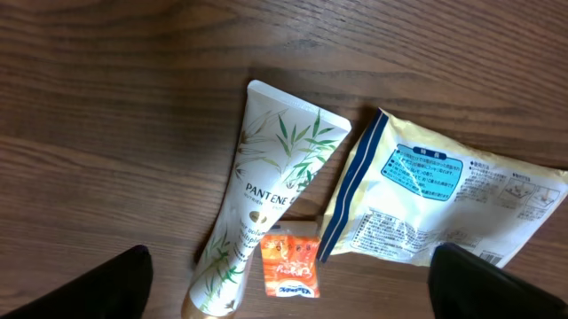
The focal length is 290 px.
> How long is a straight line from the fingertips to the small orange packet? No need to be exact. Tell me briefly.
15 cm, roughly.
> Forward distance along the approach axis, fingertips to the white Pantene tube? No need to be exact. Tell me briefly.
Still 11 cm.
> What direction, left or right, puts the gripper in line with the snack bag at (429, 191)? Answer in a sentence.
For the snack bag at (429, 191), it's right.
> If we only count the gripper's forward direction, how far is the snack bag at (429, 191) from the fingertips? No need to be exact. Tell me briefly.
Close to 12 cm.
